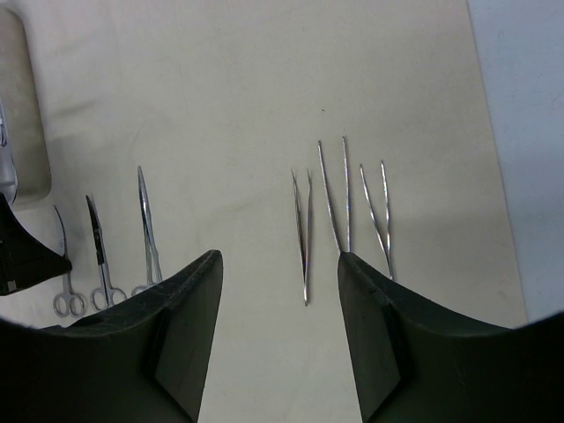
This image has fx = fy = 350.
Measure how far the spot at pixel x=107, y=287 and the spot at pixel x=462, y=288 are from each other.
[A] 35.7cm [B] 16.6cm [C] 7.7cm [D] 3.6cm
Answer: [A]
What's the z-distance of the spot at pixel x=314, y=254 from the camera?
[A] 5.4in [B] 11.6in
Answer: [B]
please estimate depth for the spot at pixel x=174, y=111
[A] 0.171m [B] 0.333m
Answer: [B]
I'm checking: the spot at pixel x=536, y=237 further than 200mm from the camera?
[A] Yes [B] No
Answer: [A]
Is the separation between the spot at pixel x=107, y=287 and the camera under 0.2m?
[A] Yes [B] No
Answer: [B]
